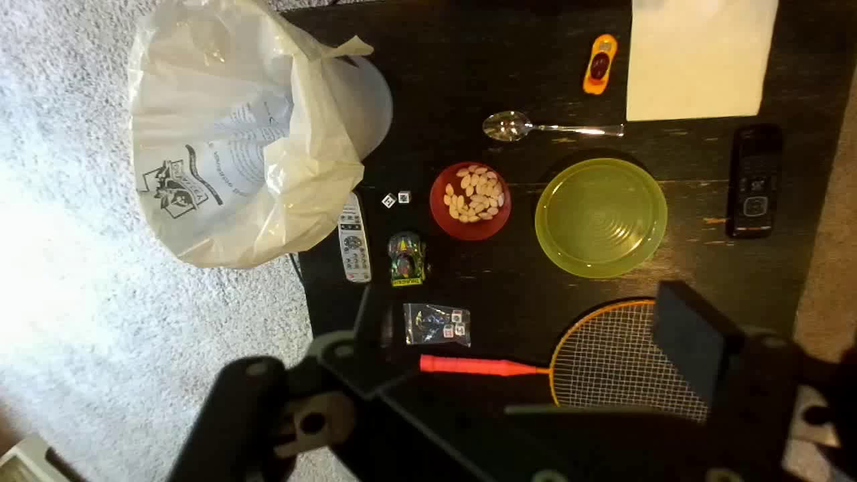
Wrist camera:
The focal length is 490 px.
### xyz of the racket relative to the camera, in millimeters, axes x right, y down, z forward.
(307, 216, 842)

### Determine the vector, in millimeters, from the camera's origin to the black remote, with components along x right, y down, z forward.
(433, -127, 655)

